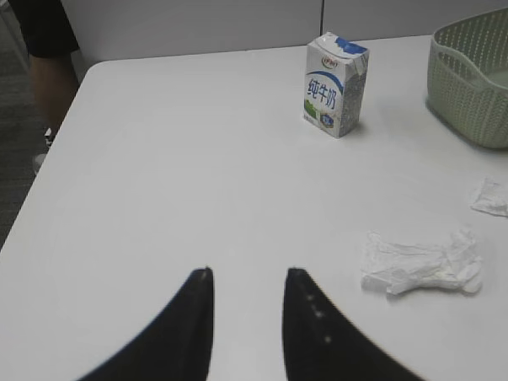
Is the gripper going to be short of the basket at pixel [472, 80] even after moving 70 cm in the direction it points?
A) Yes
B) No
B
What's the planar correction from the current tool axis to the basket at pixel [472, 80]?
A) right: 24.2 cm, up: 2.6 cm
B) left: 24.2 cm, up: 2.6 cm
C) right: 24.2 cm, down: 2.6 cm
D) left: 24.2 cm, down: 2.6 cm
A
